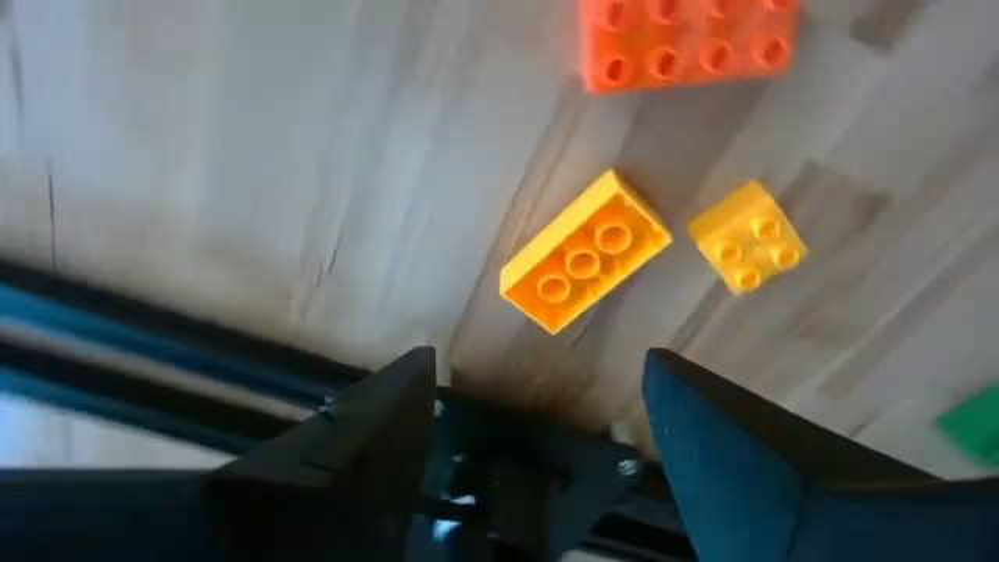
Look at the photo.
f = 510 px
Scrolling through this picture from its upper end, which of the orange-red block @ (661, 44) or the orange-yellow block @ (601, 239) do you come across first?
the orange-red block
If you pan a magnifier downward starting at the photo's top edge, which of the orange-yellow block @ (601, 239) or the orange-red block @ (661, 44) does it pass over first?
the orange-red block
